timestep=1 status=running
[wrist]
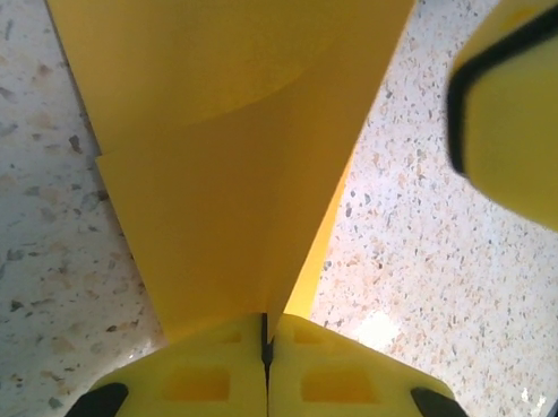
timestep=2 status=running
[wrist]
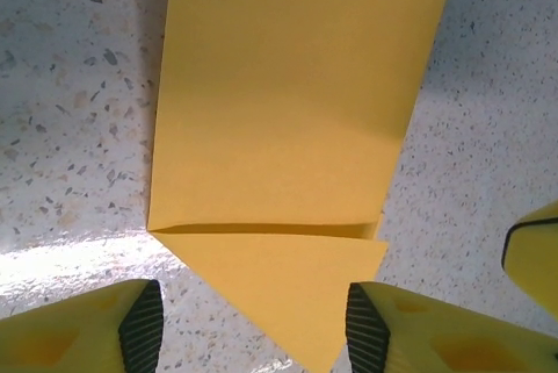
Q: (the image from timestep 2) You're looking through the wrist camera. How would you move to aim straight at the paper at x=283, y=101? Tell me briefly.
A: Move the gripper 9 millimetres right and 14 millimetres up.
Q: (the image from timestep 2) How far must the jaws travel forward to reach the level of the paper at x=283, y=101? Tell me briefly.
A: 72 millimetres.
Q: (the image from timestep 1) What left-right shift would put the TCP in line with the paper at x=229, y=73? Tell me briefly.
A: Something like 10 millimetres left.
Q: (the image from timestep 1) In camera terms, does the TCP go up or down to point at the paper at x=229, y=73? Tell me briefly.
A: Needs to go up.
